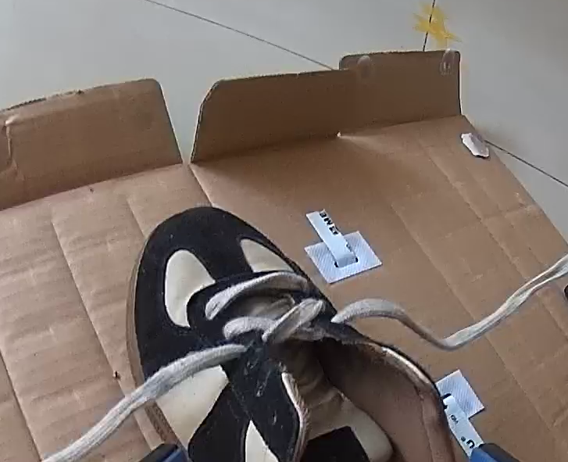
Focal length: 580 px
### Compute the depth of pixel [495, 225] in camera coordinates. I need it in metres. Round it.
~0.44 m

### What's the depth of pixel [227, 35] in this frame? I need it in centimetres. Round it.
~51 cm

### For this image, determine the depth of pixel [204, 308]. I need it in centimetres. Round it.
~25 cm

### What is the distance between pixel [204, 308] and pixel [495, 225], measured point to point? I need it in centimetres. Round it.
~28 cm

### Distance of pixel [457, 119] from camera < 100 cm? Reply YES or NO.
YES

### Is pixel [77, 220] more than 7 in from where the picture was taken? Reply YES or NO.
YES

